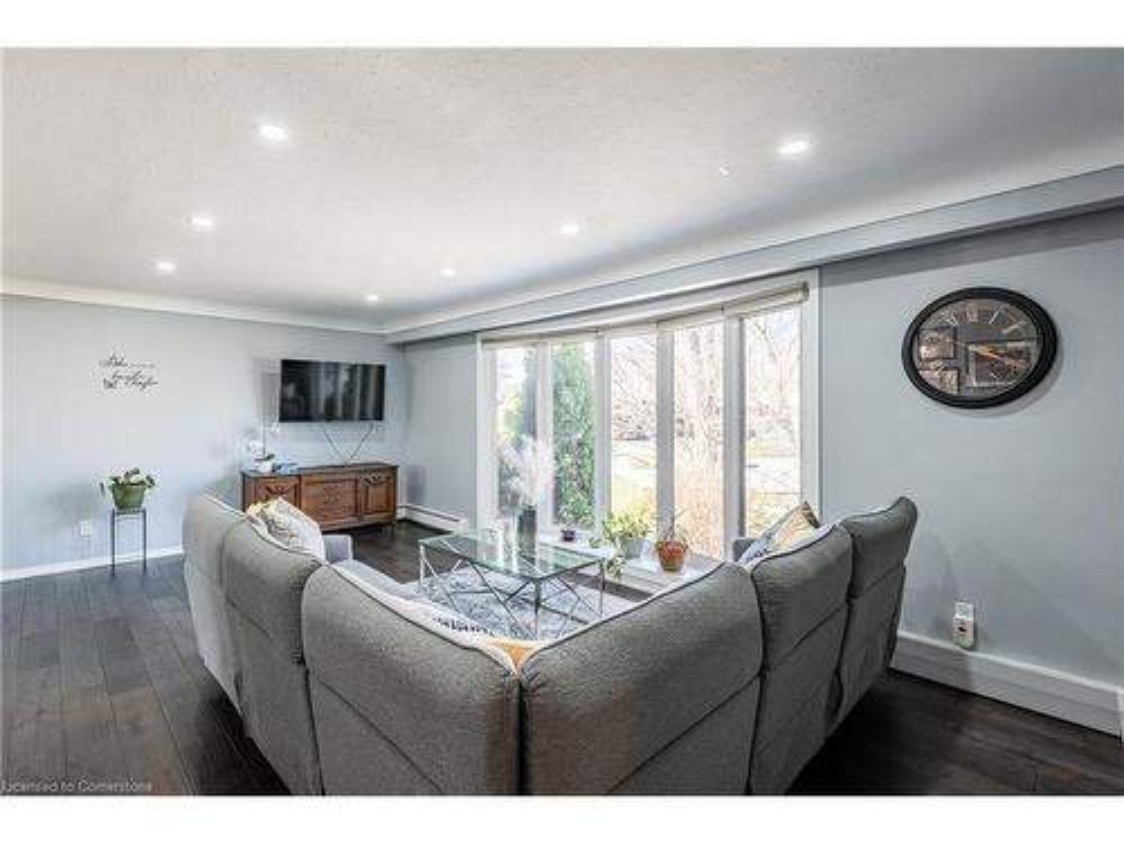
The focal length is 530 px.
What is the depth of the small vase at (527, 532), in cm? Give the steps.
Edges: (527, 505), (527, 554)
Real size ~ 32.9 cm
Size in the image = 554 - 505 = 49 px
Distance = focal length * real size / size in the image = 530 * 32.9 / 49 = 355.9 cm
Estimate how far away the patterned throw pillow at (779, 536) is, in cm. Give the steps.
Edges: (736, 561), (815, 512)
Real size ~ 40.7 cm
Size in the image = sqrt((815 - 736)**2 + (561 - 512)**2) = 93 px
Distance = focal length * real size / size in the image = 530 * 40.7 / 93 = 231.9 cm
